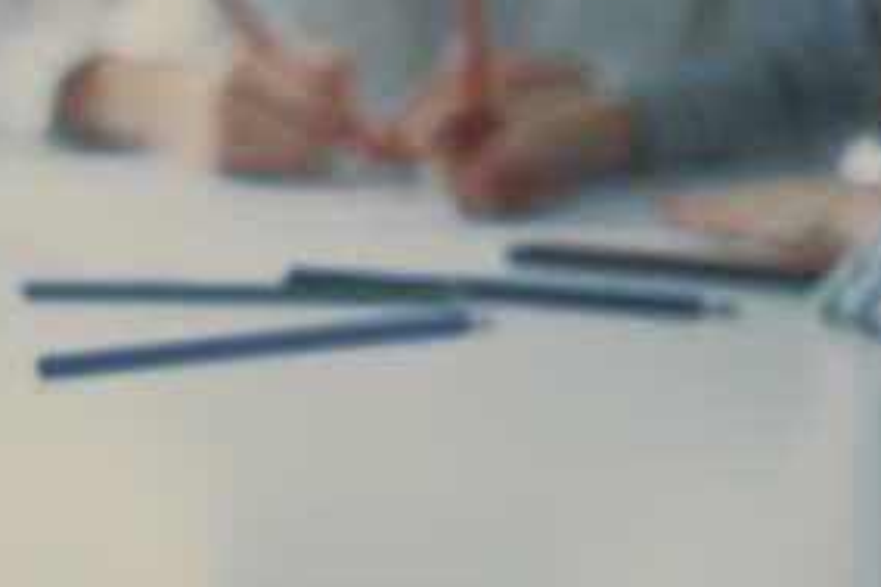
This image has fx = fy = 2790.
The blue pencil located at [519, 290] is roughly 0.8 cm across.
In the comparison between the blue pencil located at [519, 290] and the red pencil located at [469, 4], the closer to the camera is the blue pencil.
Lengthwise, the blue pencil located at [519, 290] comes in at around 16.4 cm.
